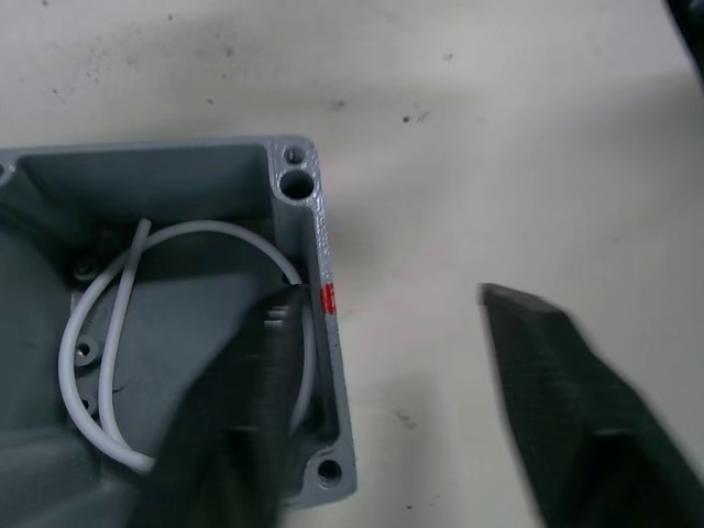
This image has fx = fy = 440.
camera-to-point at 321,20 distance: 16.3 centimeters
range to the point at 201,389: 6.4 centimeters
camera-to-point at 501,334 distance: 8.8 centimeters
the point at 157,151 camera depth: 9.4 centimeters
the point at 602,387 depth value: 6.3 centimeters
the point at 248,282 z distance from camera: 12.1 centimeters
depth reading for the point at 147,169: 10.1 centimeters
